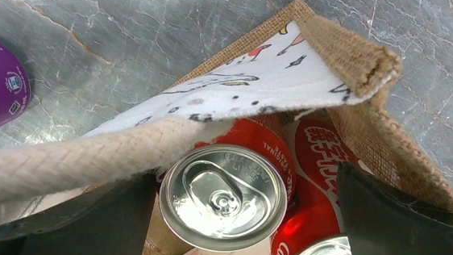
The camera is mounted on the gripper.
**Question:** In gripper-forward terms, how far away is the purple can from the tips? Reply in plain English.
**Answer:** In the gripper's forward direction, the gap from the tips to the purple can measures 3.0 inches.

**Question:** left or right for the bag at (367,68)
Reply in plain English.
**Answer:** The side of the gripper that the bag at (367,68) is on is the right.

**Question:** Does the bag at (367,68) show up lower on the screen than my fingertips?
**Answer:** No.

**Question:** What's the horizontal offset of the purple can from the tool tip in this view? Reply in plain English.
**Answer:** To line the gripper up with the purple can, it needs to move 6.1 inches to the left.

